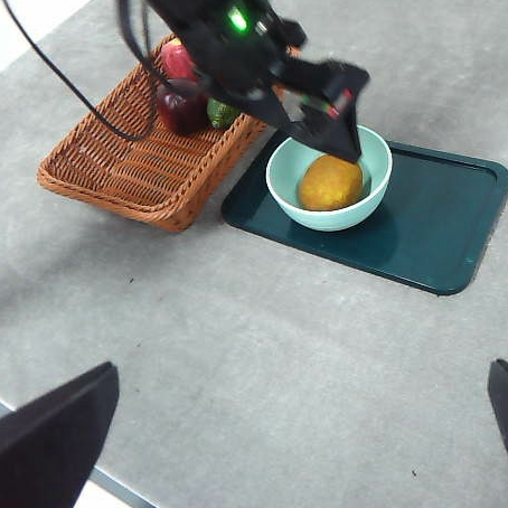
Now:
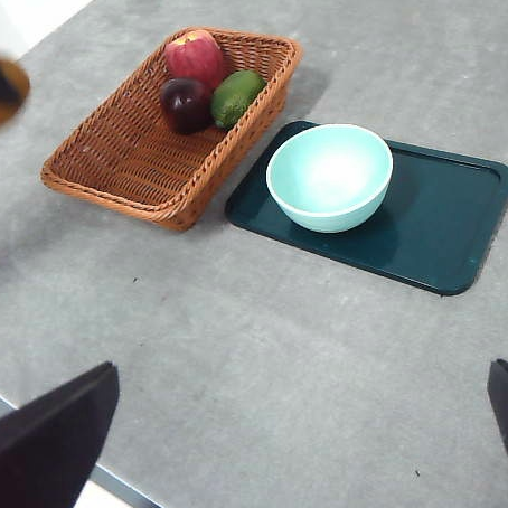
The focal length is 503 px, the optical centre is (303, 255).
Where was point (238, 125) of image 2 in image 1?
[235, 126]
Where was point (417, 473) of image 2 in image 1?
[414, 473]
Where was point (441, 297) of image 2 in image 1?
[438, 296]
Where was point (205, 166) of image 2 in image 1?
[201, 166]
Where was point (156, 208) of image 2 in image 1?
[152, 209]
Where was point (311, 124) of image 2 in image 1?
hidden
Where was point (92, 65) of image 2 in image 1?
[89, 66]
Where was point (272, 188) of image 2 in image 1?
[272, 187]
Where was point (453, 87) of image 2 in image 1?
[450, 87]
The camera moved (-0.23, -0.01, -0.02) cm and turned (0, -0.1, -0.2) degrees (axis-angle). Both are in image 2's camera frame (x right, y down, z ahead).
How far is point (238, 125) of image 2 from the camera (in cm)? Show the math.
Match in image 1: (235, 126)
Lens distortion: small
Corrected for the turn = (235, 126) rotated by (0, 0.1, 0.2) degrees = (236, 126)
Parallax in x = 236 − 238 = -2 px, too small to triangulate
Depth ≈ 52.6 cm
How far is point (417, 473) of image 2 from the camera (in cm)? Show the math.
Match in image 1: (414, 473)
Lens distortion: small
Corrected for the turn = (414, 473) rotated by (0, 0.1, 0.2) degrees = (414, 473)
Parallax in x = 414 − 417 = -3 px, too small to triangulate
Depth ≈ 36.3 cm
